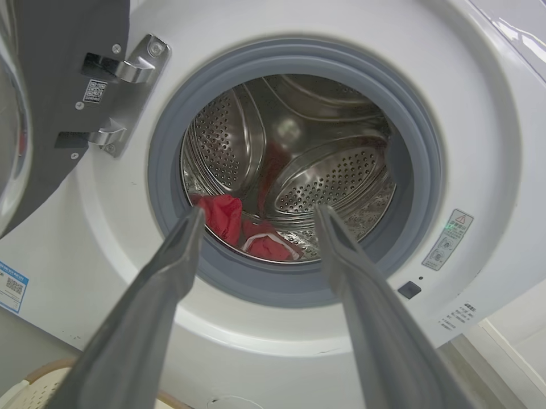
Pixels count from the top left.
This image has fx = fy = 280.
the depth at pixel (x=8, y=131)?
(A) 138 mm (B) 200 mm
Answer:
(A)
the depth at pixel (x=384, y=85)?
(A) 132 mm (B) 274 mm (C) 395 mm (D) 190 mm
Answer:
(B)
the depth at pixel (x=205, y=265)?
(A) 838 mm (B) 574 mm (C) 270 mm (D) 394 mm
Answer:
(D)
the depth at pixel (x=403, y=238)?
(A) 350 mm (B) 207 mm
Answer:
(A)
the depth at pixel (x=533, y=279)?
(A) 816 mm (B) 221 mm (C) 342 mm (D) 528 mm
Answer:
(C)
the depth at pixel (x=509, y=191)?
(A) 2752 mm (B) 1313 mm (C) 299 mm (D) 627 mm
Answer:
(C)
